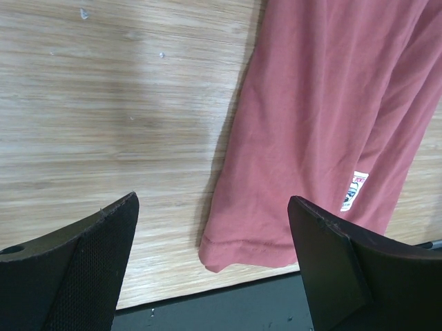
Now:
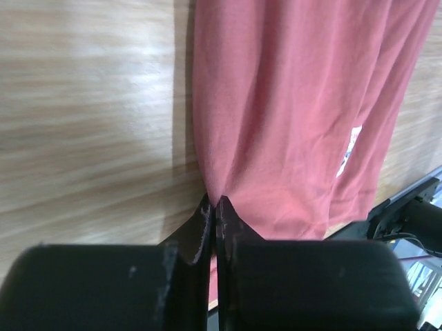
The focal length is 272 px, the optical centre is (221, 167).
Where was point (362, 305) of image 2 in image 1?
on the gripper
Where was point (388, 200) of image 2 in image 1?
[428, 244]
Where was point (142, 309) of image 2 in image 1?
on the gripper
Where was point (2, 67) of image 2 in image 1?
[163, 90]
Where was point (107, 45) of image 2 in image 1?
[209, 83]
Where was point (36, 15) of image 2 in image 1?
[182, 68]
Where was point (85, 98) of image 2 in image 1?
[193, 108]
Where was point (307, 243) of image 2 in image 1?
on the gripper
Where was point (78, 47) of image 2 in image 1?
[196, 83]
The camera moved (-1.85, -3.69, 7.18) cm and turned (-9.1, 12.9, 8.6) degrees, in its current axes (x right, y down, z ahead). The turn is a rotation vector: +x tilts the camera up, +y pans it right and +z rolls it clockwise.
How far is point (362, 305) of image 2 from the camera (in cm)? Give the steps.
Same point in image 1: it moves with the camera, so can't triangulate
Depth: about 3.0 cm
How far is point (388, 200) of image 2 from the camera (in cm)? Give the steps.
Same point in image 1: (428, 244)
Lens distortion: small
Corrected for the turn = (428, 244) rotated by (9.1, -12.9, -8.6) degrees = (346, 170)
Disparity in x = 346 - 388 = -42 px
Pixels from centre = 346 - 221 = 125 px
Depth = (focal length * move right - pixels from centre * move ahead) / disparity = (272 * (-1.85) - 125 * 7.18) / (-42) = (-503.2 - 897.5) / (-42) = -1400.7 / (-42) = 33.4 cm
